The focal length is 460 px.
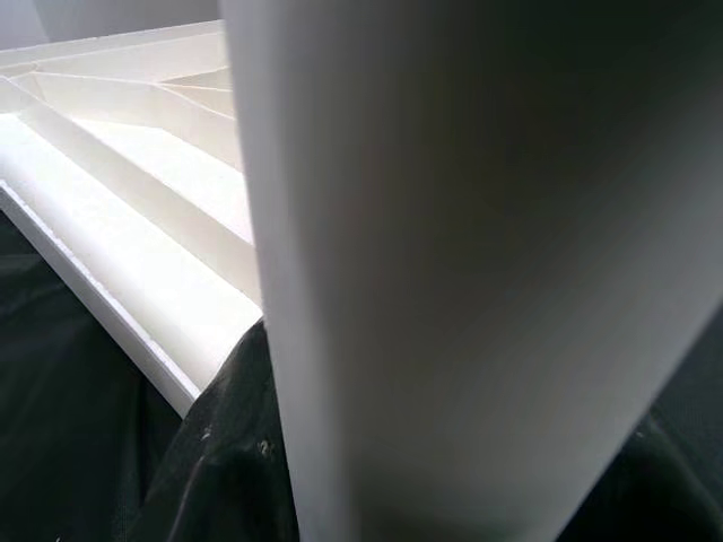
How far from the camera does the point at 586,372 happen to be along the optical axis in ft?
0.209

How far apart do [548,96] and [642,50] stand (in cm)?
1.1

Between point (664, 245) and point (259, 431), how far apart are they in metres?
0.060

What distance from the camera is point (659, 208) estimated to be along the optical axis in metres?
0.059

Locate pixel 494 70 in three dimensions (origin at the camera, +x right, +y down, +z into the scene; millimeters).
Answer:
(14, -20, 47)

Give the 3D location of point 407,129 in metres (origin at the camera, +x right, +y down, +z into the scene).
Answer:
(0.005, -0.015, 0.050)

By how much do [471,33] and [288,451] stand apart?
0.196ft

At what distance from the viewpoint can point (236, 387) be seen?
6.5 cm

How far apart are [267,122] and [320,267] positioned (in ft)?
0.072

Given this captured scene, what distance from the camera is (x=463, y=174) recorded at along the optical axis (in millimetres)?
50

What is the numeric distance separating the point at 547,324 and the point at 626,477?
0.023 metres

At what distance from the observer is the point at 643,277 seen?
0.203 feet

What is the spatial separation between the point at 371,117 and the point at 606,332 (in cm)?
4.3

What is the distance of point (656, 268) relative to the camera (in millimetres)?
63

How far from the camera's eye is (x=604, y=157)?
0.054m

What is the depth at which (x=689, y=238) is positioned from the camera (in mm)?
63

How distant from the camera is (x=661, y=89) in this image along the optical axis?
5.2 centimetres

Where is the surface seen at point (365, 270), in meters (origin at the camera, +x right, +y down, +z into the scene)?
(0.000, 0.001, 0.057)
